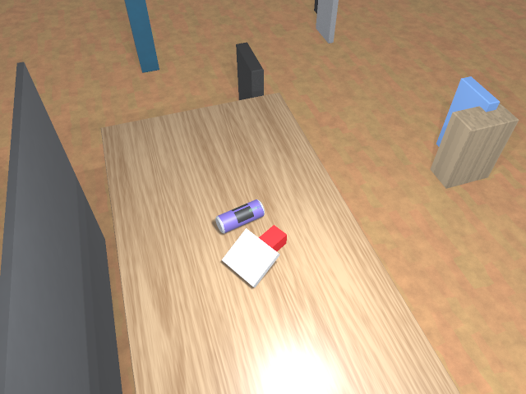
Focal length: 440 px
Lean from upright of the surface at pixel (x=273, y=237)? About 90 deg
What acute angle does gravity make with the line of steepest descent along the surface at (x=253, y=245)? About 63 deg
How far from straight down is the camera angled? About 42 deg
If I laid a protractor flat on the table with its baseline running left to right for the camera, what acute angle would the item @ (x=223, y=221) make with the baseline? About 30 deg
